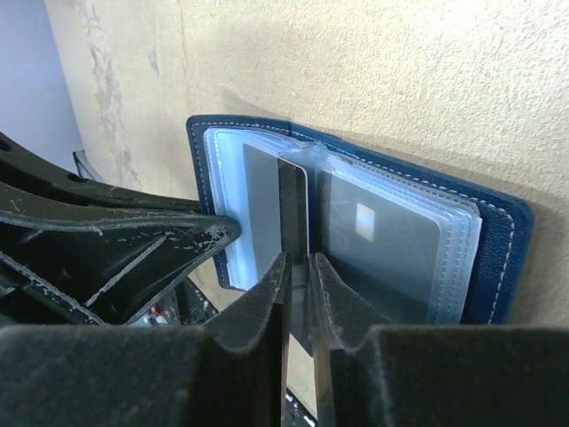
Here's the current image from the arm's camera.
How far is the grey card at (296, 210) from me, looking through this camera?
Options: 0.089 m | 0.153 m
0.153 m
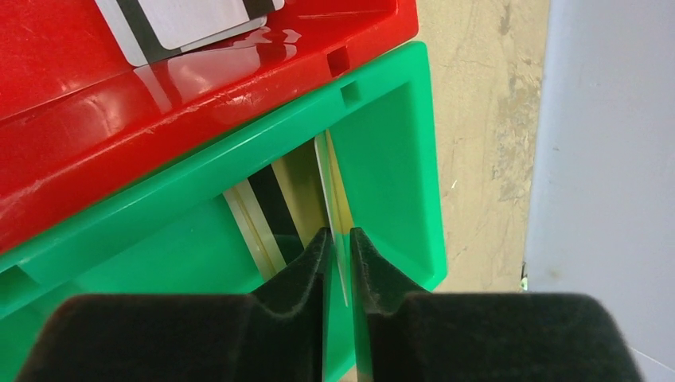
How far is the red bin at (79, 119) from me, looking through this camera?
Options: 0.090 m | 0.042 m
0.090 m
